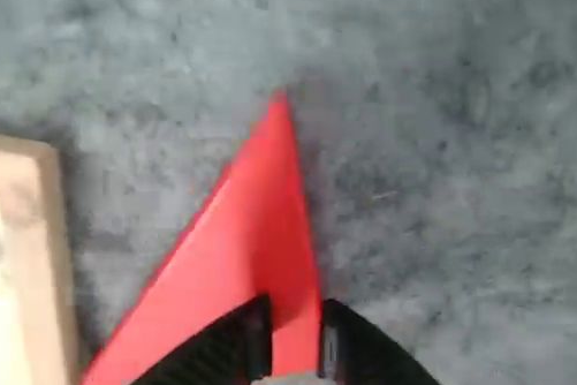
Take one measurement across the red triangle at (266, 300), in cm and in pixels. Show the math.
True size ≈ 3.9 cm
Endpoints: (179, 240), (317, 335)
Size in the image = √((317 - 179)² + (335 - 240)²) = 168 px
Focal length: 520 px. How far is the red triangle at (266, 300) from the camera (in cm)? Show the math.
Depth = focal length × true size / size in the image = 520 × 3.9 / 168 = 12.1 cm
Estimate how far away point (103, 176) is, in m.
0.109
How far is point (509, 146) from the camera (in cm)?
10.1
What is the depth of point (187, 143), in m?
0.104
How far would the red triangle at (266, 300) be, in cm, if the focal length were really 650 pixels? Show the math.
Depth = focal length × true size / size in the image = 650 × 3.9 / 168 = 15.1 cm
